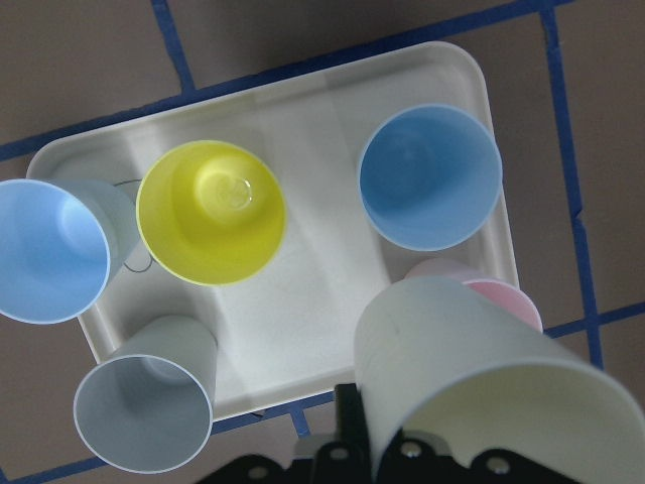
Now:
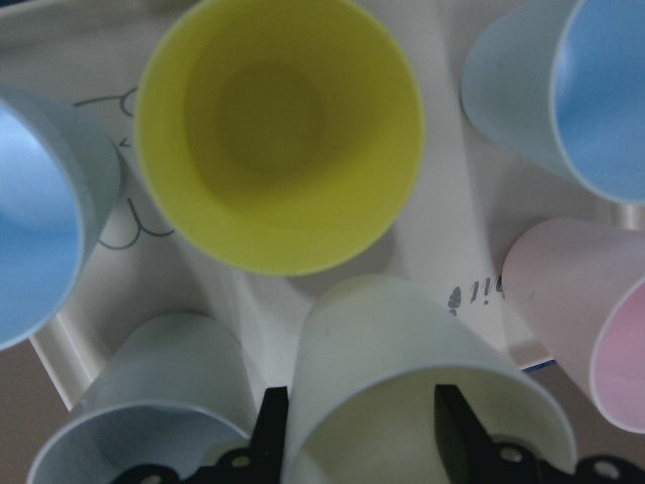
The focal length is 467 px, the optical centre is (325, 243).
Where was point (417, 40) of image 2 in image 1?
[325, 144]
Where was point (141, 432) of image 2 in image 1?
[146, 392]
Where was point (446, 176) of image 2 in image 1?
[353, 229]
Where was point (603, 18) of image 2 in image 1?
[434, 132]
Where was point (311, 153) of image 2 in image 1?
[258, 214]
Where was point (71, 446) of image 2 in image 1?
[99, 386]
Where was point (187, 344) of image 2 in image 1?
[173, 332]
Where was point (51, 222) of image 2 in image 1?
[99, 254]
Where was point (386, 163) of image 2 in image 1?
[275, 226]
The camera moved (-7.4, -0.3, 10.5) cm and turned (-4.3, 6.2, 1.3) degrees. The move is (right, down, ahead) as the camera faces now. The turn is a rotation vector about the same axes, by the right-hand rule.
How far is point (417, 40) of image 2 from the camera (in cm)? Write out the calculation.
Match in image 1: (325, 144)
Lens distortion: small
Corrected for the turn = (325, 144) rotated by (4.3, -6.2, -1.3) degrees = (271, 107)
Shift in x = 271 - 417 = -146 px
Pixels from centre = 271 - 325 = -54 px
Depth = (focal length * move right - pixels from centre * move ahead) / shift = (467 * (-7.4) - (-54) * 10.5) / (-146) = (-3455.8 - (-567)) / (-146) = -2888.8 / (-146) = 19.8 cm
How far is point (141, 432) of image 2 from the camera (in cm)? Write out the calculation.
Match in image 1: (146, 392)
Lens distortion: small
Corrected for the turn = (146, 392) rotated by (4.3, -6.2, -1.3) degrees = (93, 365)
Shift in y = 365 - 432 = -67 px
Pixels from centre = 365 - 243 = 122 px
Depth = (focal length * move down - pixels from centre * move ahead) / shift = (467 * (-0.3) - 122 * 10.5) / (-67) = (-140.1 - 1281) / (-67) = -1421.1 / (-67) = 21.2 cm
